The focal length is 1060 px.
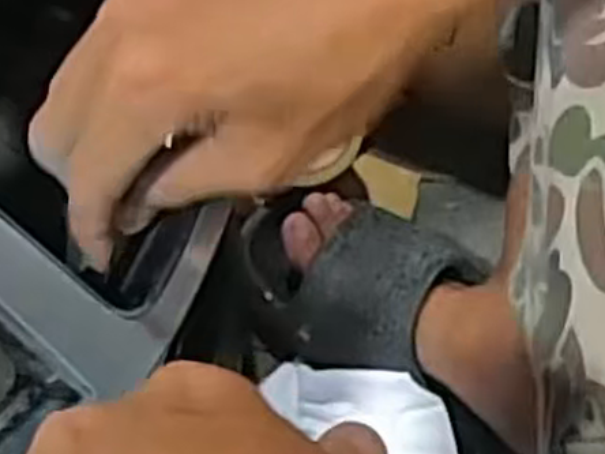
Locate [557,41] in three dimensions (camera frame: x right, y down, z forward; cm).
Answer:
(9.6, -7.0, 40.2)

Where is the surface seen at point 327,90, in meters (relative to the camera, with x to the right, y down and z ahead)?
(0.007, -0.041, 0.316)

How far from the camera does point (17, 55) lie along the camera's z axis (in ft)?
2.227

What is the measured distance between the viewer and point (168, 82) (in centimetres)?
30.7

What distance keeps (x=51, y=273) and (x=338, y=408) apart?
0.370 meters

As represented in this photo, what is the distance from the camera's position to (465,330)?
64.4 cm

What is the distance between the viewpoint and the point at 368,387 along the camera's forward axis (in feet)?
2.247

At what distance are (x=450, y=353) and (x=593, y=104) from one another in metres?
0.281

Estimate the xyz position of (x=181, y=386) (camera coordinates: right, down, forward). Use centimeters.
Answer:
(-2.2, 2.9, 19.2)

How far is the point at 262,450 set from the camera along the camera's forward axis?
16.6 centimetres

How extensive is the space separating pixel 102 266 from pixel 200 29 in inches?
4.12

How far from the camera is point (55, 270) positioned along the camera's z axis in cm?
35.5

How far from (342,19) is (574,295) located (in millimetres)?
154

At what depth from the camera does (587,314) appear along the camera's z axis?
0.395m

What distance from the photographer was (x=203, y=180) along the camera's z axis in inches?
13.61

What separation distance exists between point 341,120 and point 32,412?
14.2cm

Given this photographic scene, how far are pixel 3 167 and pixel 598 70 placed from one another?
476 mm

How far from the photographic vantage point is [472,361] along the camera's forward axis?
651 millimetres
